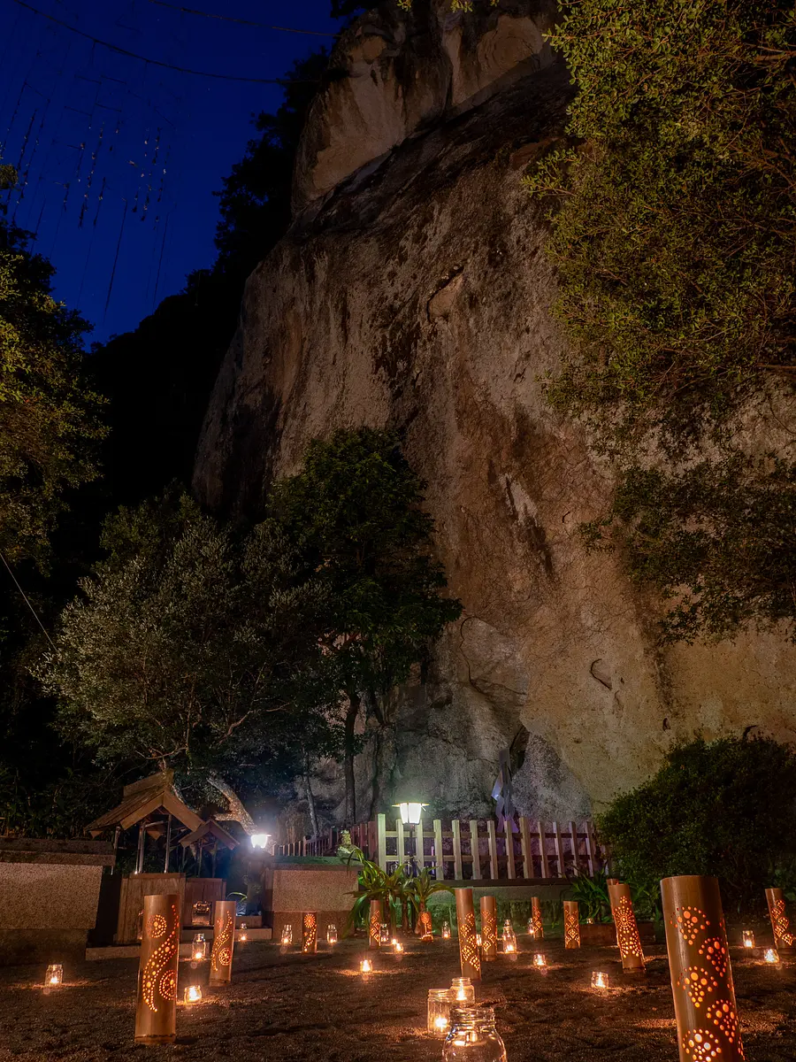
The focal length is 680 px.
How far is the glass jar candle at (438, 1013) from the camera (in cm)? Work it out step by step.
Opposite edges: (438, 988), (438, 1037)
Actual size ≈ 24.7 cm
Size in the image = 1037 - 988 = 49 px
Distance = focal length × actual size / size in the image = 680 × 24.7 / 49 = 342.8 cm
